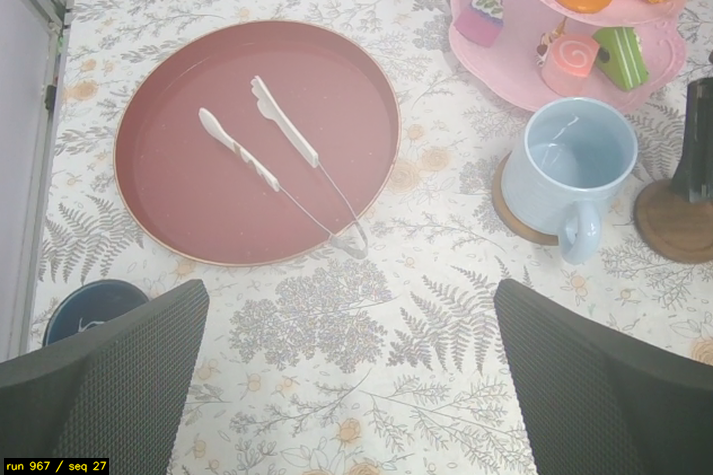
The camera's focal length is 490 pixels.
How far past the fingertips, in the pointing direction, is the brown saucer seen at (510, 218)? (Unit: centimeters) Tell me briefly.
Around 22.3 centimetres to go.
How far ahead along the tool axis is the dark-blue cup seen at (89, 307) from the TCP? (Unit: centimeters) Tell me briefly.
12.0 centimetres from the fingertips.
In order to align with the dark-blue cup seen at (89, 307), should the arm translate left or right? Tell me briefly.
Going by the photo, left.
